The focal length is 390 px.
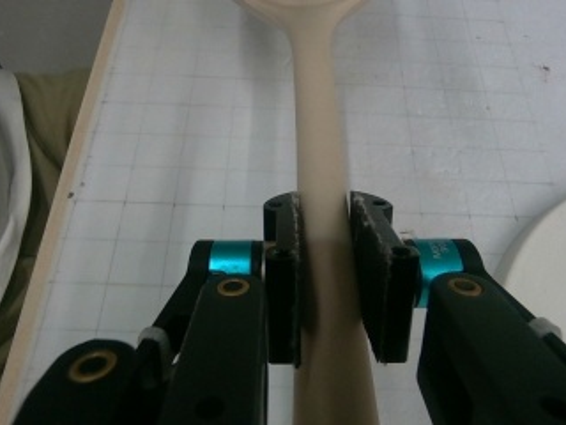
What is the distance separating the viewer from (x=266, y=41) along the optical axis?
0.752 ft

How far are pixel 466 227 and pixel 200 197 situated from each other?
5.06 inches

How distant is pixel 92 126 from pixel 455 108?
196mm

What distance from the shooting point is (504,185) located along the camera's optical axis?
7.67 inches

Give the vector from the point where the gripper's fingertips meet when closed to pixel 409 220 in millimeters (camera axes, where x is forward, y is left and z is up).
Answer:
(72, -52, 3)

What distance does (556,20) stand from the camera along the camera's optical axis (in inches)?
9.74

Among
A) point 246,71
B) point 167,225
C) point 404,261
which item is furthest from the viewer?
point 246,71

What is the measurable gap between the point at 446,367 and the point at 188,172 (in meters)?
0.154

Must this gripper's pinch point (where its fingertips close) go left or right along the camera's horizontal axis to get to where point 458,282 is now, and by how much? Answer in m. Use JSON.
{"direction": "right", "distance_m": 0.022}

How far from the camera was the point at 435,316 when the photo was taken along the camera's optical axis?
67 millimetres

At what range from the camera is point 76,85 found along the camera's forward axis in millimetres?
335

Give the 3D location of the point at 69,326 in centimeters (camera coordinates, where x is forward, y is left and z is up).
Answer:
(16.0, 8.9, -4.8)

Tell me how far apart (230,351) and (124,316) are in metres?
0.126

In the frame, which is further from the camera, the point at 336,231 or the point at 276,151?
the point at 276,151

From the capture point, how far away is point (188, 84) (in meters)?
0.214

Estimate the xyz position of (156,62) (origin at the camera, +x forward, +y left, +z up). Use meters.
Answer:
(0.220, 0.072, 0.086)

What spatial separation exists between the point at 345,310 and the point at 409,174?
5.21 inches

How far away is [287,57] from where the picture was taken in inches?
8.84

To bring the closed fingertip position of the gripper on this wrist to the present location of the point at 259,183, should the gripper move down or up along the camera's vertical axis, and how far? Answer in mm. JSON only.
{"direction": "up", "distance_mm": 21}

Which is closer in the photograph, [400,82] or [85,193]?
[85,193]

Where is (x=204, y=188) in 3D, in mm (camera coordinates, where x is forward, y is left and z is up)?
(188, 38, 12)

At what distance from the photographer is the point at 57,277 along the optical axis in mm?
168

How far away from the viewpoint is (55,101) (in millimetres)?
324

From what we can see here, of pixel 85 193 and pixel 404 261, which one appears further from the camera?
pixel 85 193

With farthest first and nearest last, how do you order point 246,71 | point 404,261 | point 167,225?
point 246,71, point 167,225, point 404,261

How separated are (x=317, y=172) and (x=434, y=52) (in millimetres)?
182

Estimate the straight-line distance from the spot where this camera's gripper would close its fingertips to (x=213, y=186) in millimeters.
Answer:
89
